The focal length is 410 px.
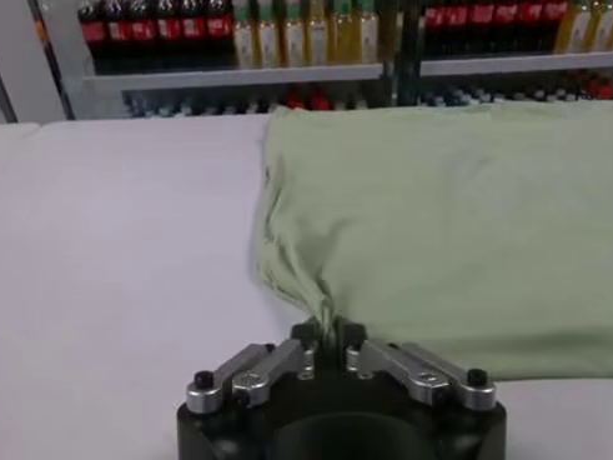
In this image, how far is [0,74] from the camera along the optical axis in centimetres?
178.8

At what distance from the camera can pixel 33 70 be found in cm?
177.5

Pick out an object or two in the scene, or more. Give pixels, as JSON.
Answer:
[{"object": "shirt", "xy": [488, 224]}]

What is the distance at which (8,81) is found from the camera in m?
1.806

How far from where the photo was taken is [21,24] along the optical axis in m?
1.666
